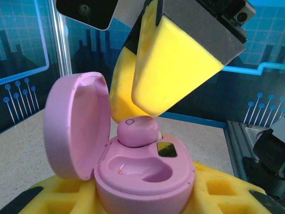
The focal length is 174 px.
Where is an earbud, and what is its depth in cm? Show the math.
Position in the image: (137, 130)
Endpoints: (117, 136), (158, 127)
Apparent span = √((158 - 117)² + (136 - 127)²) = 42 px
Real span ≈ 2.0 cm
Depth = focal length × real span / apparent span = 174 × 2.0 / 42 = 8.3 cm
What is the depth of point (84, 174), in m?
0.06
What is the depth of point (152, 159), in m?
0.07
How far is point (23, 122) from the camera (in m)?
0.61
